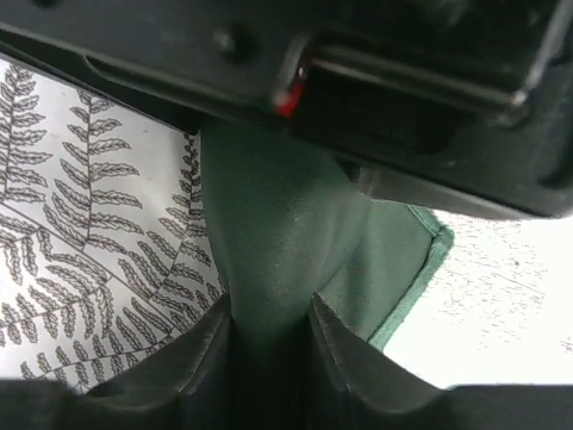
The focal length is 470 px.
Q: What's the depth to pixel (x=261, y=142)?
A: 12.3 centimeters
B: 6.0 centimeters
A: A
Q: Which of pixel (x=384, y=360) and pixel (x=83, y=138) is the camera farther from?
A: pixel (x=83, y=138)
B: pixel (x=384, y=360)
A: A
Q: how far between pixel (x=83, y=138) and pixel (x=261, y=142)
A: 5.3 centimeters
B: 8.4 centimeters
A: A
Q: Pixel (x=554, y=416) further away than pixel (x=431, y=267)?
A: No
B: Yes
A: A
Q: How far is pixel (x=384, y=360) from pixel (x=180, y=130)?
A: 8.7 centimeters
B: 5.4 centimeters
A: A
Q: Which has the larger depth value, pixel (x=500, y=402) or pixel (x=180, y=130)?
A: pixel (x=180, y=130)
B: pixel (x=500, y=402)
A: A
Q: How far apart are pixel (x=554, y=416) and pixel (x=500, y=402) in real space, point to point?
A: 0.4 centimeters
